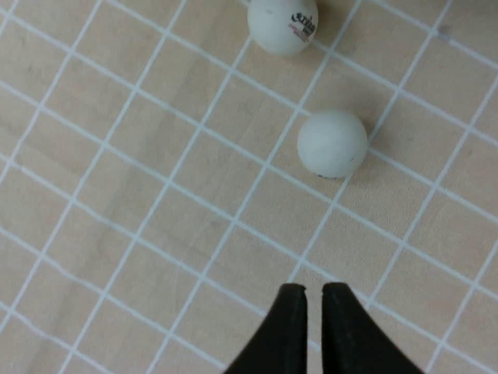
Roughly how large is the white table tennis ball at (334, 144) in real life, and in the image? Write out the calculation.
True span ≈ 3.8 cm
Edge pixels: (297, 144), (367, 144)
Apparent span = 367 − 297 = 70 px
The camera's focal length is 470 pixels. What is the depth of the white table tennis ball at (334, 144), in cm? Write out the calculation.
Distance from the camera = focal length × true span / apparent span = 470 × 3.8 / 70 = 25.5 cm
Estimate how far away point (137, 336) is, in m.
0.292
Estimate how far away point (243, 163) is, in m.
0.291
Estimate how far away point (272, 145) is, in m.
0.291
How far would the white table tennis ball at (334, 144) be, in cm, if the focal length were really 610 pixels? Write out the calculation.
Distance from the camera = focal length × true span / apparent span = 610 × 3.8 / 70 = 33.1 cm
